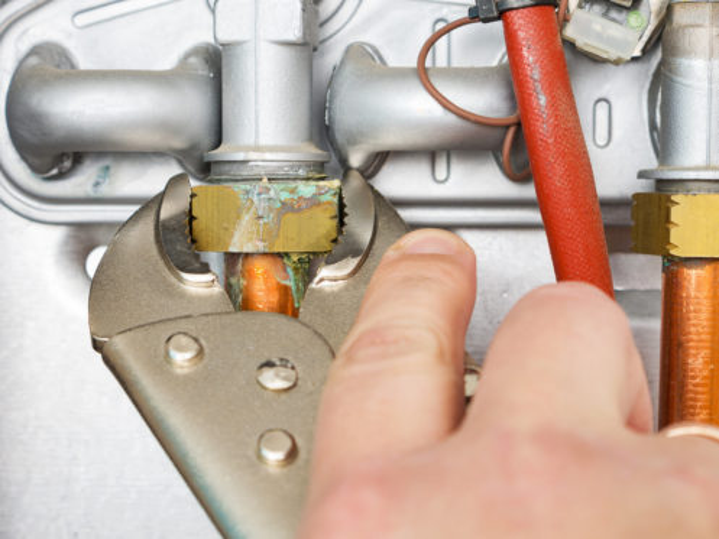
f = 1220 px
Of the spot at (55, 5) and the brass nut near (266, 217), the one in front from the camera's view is the brass nut near (266, 217).
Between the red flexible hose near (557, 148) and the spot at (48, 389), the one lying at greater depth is the spot at (48, 389).
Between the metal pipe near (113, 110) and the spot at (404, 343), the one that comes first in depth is the spot at (404, 343).
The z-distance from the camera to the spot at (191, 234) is 257 mm.
